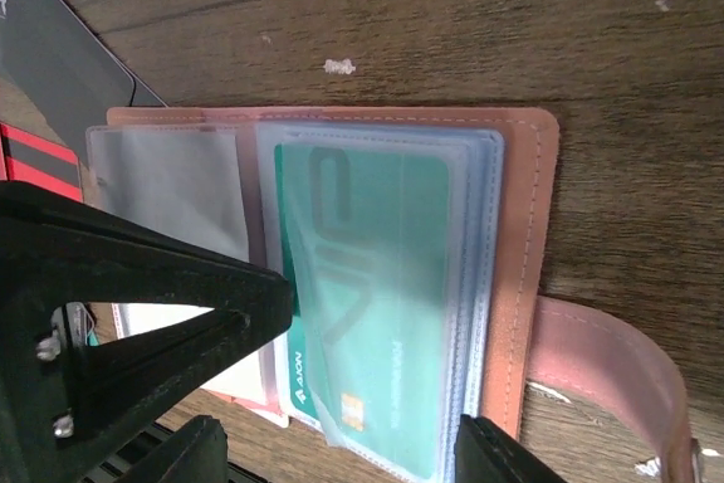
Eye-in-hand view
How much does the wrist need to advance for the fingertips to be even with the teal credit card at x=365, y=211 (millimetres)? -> The fingertips would come level with the teal credit card at x=365, y=211 after a forward move of 44 mm.
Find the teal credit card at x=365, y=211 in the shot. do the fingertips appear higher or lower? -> The fingertips are lower in the shot.
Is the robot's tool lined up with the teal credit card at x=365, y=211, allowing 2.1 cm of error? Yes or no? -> No
